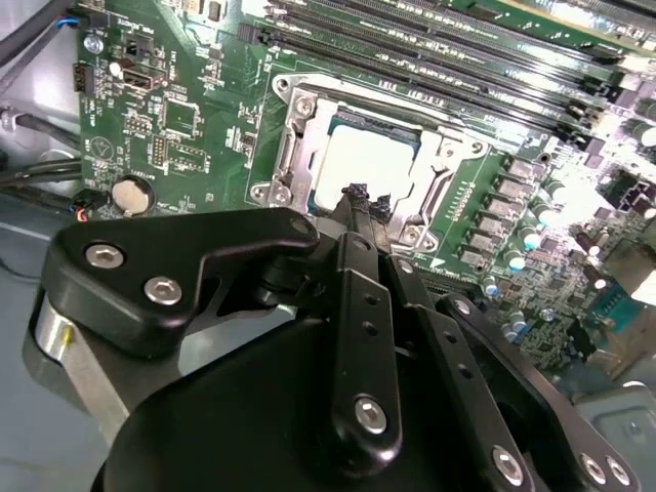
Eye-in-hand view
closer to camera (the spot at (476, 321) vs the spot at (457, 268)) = The spot at (476, 321).
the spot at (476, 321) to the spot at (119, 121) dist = 189 millimeters.
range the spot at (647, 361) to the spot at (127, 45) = 290 millimeters.
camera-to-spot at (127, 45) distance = 181 millimeters.
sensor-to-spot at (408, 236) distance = 211 millimeters.
